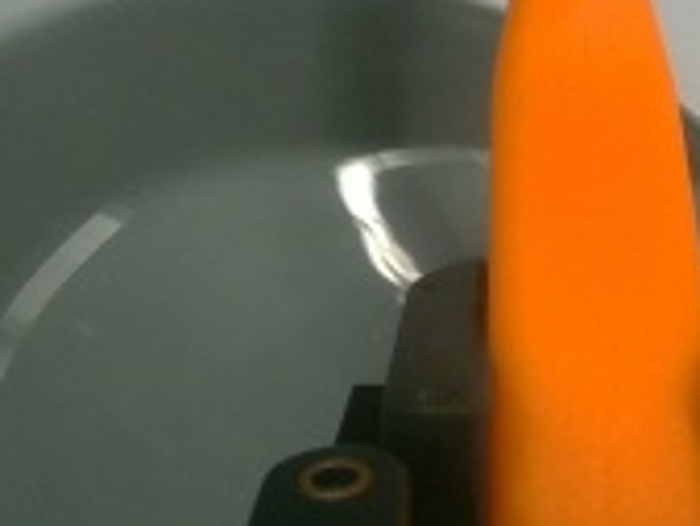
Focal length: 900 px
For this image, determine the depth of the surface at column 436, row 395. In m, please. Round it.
I'd estimate 0.08 m.
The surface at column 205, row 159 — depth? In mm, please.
The depth is 197 mm.
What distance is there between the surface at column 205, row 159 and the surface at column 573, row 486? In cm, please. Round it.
Around 14 cm, point to point.
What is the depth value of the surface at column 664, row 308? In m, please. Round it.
The surface at column 664, row 308 sits about 0.08 m away.
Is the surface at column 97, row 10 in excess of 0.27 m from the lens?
Nope
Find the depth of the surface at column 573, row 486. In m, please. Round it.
0.08 m.
